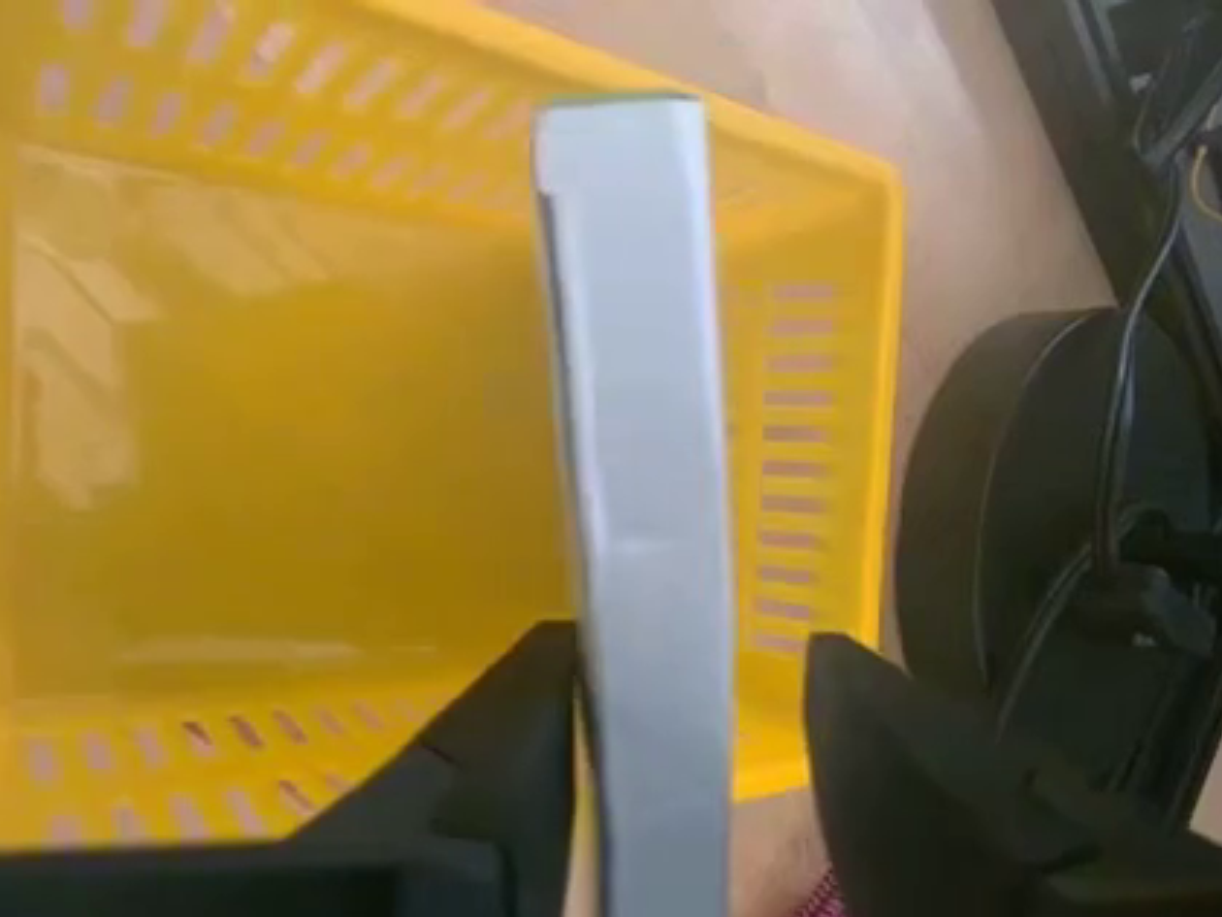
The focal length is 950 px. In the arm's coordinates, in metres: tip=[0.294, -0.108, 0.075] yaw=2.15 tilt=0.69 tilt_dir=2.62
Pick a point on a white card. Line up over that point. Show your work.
White card: at (638, 525)
Spot straight below the gripper: (398, 593)
Error right in the image ~ -0.022 m (measured in the arm's xy plane; from this camera angle, the point appears right of the landing spot)
Error up in the image ~ 0.020 m
Image right, in the arm's axes = (cos(yaw), sin(yaw)) = (cos(2.15), sin(2.15)) = (-0.547, 0.837)
Image up, in the arm's axes = (-sin(yaw), cos(yaw)) = (-0.837, -0.547)
Move = error right * image right + error up * image up = -0.022 * (-0.547, 0.837) + 0.020 * (-0.837, -0.547) = (-0.005, -0.029) m
Target = tip + move = (0.294, -0.108) + (-0.005, -0.029) = (0.289, -0.137) m
Distance to move = sqrt((-0.005)**2 + (-0.029)**2) = 0.029 m
Lined up already (within 0.02 m)? 0.029 >= 0.02, so no
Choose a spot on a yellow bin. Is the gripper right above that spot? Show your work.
Yellow bin: at (129, 441)
Spot straight below the gripper: (398, 593)
Error right in the image ~ -0.046 m
Error up in the image ~ 0.029 m
Image right, in the arm's axes = (cos(yaw), sin(yaw)) = (cos(2.15), sin(2.15)) = (-0.547, 0.837)
Image up, in the arm's axes = (-sin(yaw), cos(yaw)) = (-0.837, -0.547)
Move = error right * image right + error up * image up = -0.046 * (-0.547, 0.837) + 0.029 * (-0.837, -0.547) = (0.001, -0.054) m
Target = tip + move = (0.294, -0.108) + (0.001, -0.054) = (0.295, -0.162) m
Distance to move = sqrt(0.001**2 + (-0.054)**2) = 0.054 m
Lined up (within 0.02 m)? 0.054 >= 0.02, so no
